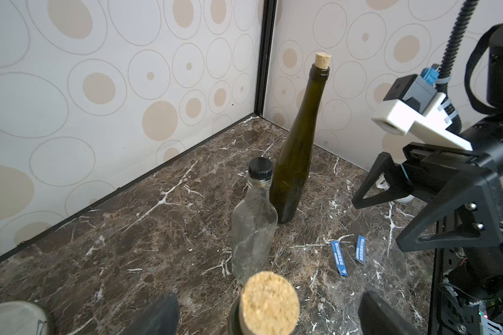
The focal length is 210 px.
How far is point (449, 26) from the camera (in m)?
0.485
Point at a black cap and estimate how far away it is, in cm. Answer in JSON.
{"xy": [261, 165], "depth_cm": 23.4}
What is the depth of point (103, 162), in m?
0.492
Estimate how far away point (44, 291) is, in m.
0.356
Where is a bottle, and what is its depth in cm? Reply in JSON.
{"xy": [292, 169], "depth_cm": 40.6}
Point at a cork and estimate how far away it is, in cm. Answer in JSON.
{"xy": [323, 58], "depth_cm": 29.3}
